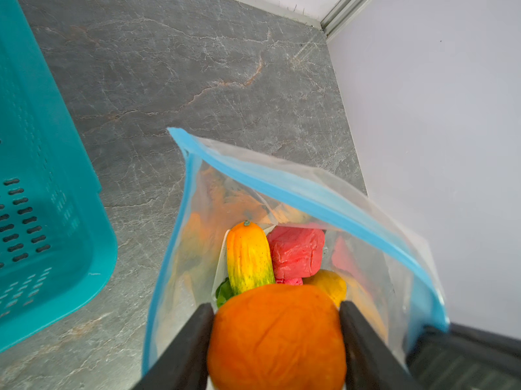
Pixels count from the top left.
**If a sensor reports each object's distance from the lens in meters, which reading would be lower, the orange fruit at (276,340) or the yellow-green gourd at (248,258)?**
The orange fruit.

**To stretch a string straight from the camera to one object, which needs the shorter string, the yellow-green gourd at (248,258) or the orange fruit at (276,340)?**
The orange fruit.

